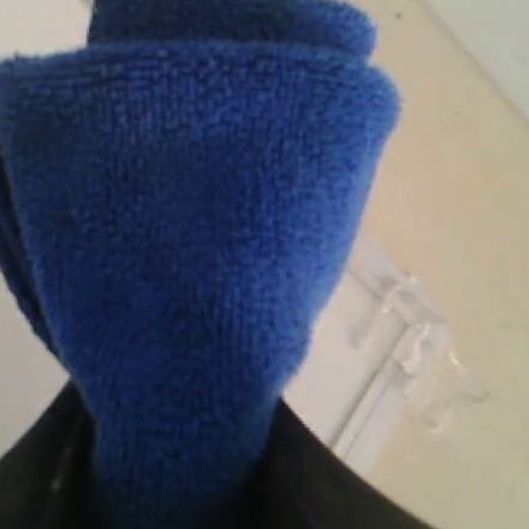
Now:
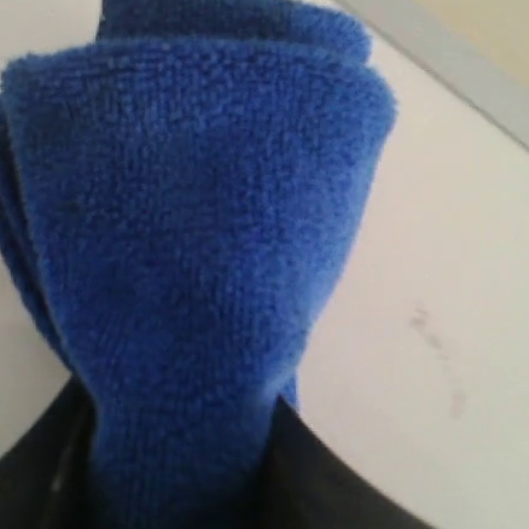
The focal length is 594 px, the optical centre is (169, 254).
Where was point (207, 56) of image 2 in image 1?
moved
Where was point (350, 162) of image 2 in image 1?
moved
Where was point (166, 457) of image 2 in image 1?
moved
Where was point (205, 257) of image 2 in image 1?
moved
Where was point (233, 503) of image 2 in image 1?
on the gripper
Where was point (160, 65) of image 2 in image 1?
moved
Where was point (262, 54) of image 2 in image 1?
moved
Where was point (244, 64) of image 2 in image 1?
moved
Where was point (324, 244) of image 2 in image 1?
moved
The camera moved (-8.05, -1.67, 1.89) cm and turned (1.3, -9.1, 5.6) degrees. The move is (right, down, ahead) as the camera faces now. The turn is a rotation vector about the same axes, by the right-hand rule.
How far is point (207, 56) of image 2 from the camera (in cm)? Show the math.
In image 1: it moved, so can't triangulate
Depth ≈ 7.3 cm
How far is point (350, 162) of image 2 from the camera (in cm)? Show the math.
In image 1: it moved, so can't triangulate
Depth ≈ 8.1 cm
